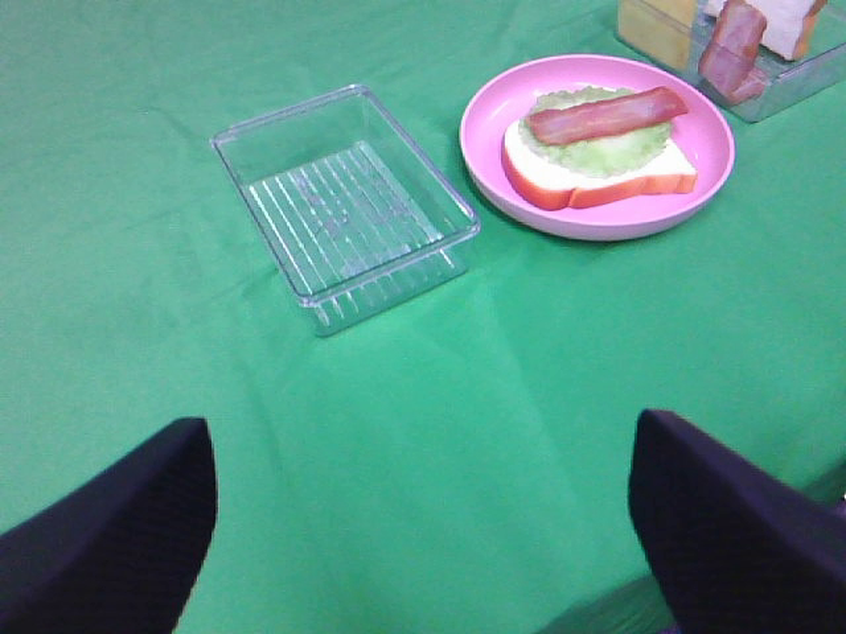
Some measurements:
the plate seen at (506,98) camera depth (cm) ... 57.3
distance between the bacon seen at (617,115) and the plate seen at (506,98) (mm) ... 98
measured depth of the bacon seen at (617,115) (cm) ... 53.1
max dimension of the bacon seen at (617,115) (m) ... 0.127
